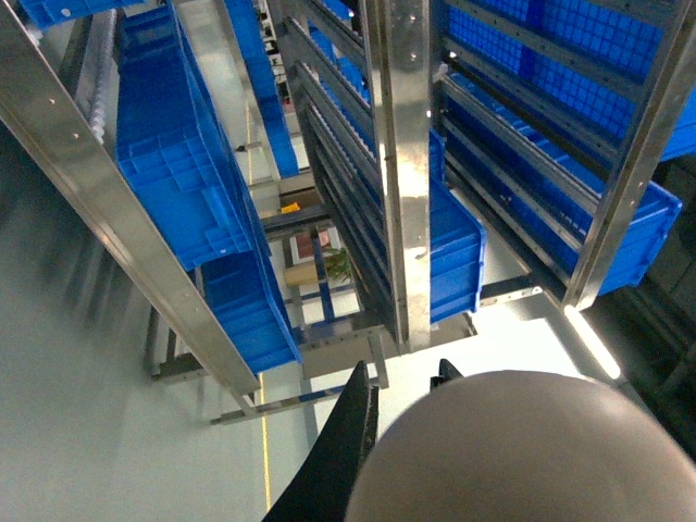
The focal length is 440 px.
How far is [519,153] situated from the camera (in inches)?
43.16

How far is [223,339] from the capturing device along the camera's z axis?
117.0 centimetres

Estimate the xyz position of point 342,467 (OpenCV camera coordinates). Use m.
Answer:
(-0.003, 0.033, 0.075)

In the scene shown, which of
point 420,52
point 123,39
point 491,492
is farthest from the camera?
point 123,39

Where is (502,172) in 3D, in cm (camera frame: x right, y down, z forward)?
(39.1, -27.5, 117.6)

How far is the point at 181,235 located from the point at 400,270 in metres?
0.462

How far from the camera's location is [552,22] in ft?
3.053

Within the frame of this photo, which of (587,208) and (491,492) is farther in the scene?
(587,208)

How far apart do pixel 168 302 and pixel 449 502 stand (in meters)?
1.040

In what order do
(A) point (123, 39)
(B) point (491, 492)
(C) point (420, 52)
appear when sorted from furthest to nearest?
(A) point (123, 39) → (C) point (420, 52) → (B) point (491, 492)

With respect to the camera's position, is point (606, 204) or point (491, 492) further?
point (606, 204)

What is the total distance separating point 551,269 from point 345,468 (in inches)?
46.75

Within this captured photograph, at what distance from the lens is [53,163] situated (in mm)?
701

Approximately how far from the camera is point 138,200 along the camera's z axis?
2.701 ft

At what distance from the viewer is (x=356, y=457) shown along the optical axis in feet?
0.252

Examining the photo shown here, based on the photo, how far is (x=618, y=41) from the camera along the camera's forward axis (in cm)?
83.5

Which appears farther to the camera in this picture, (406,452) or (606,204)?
(606,204)

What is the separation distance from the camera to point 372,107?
0.739 meters

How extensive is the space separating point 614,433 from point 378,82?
714mm

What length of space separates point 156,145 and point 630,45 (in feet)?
2.934

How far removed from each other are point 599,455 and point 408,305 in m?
0.956

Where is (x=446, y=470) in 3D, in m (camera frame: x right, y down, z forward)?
(0.013, 0.029, 0.064)

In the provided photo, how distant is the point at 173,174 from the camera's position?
816mm
